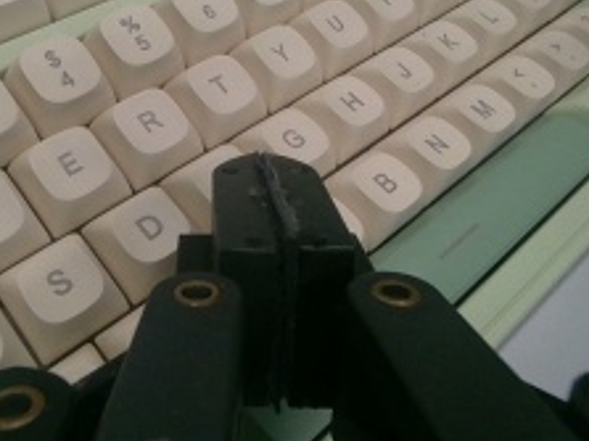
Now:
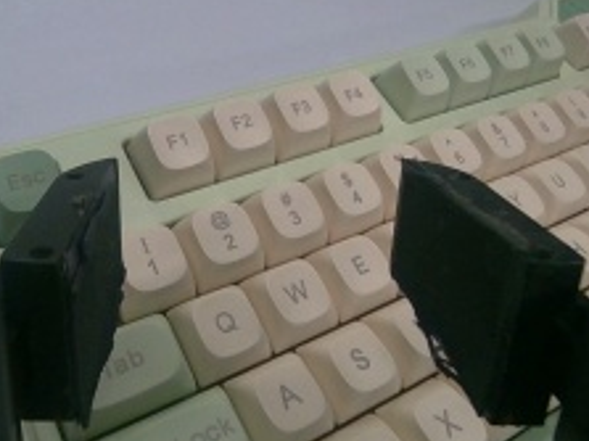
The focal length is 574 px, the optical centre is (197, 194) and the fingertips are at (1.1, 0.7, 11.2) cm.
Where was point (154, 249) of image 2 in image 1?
out of view
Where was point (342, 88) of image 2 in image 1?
out of view
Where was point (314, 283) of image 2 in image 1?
[4, 197]
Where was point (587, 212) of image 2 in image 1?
[372, 58]
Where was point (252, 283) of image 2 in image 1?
out of view
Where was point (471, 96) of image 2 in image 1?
out of view
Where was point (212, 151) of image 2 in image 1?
out of view
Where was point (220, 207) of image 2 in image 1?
out of view
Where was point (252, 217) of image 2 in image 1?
out of view
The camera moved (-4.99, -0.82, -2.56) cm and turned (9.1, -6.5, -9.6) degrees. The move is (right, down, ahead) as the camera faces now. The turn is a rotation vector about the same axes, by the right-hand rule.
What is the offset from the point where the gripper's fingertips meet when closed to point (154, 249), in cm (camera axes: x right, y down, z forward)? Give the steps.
In image 1: out of view, so can't triangulate
Estimated depth ≈ 12.4 cm
Right of the camera = (x − centre x) × depth / focal length = (154 − 197) × 12.4 / 574 = -0.9 cm
Down from the camera = (y − centre y) × depth / focal length = (249 − 194) × 12.4 / 574 = 1.2 cm
Offset = (right, down, depth) − fingertips = (-0.9, 1.2, 12.4) − (1.1, 0.7, 11.2) = (-2.0, 0.5, 1.2) cm
Would closing now pinch that exact spot? maybe
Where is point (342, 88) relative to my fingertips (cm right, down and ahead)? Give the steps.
In image 1: out of view, so can't triangulate
Estimated depth ≈ 16.2 cm
Right of the camera = (x − centre x) × depth / focal length = (342 − 197) × 16.2 / 574 = 4.1 cm
Down from the camera = (y − centre y) × depth / focal length = (88 − 194) × 16.2 / 574 = -3.0 cm
Offset = (right, down, depth) − fingertips = (4.1, -3.0, 16.2) − (1.1, 0.7, 11.2) = (3.0, -3.7, 5.0) cm
Would closing now pinch that exact spot? no
